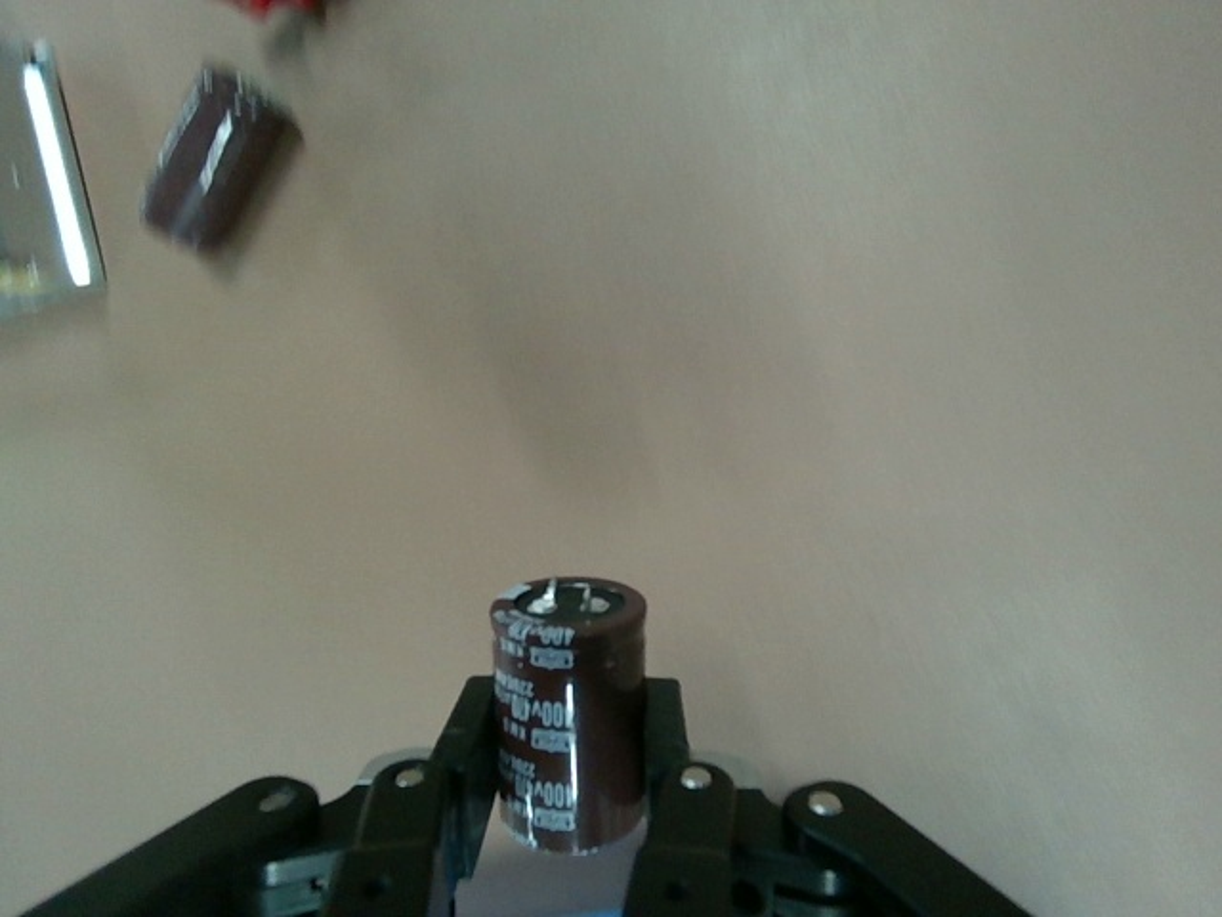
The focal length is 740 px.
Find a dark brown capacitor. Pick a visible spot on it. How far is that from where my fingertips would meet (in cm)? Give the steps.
Where the fingertips would meet: at (570, 746), depth ~ 16.4 cm
Dark brown capacitor: at (568, 709), depth ~ 12.8 cm
Forward = object depth - fingertip depth = 12.8 - 16.4 = -3.6 cm
Right of the fingertips ~ 0.2 cm
Down from the fingertips ~ -2.0 cm
Distance = sqrt(forward**2 + right**2 + down**2) = sqrt((-3.6)**2 + 0.2**2 + (-2.0)**2) = 4.1 cm
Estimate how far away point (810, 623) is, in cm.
24.5
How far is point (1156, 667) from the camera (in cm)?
21.8
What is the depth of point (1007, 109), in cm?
20.9
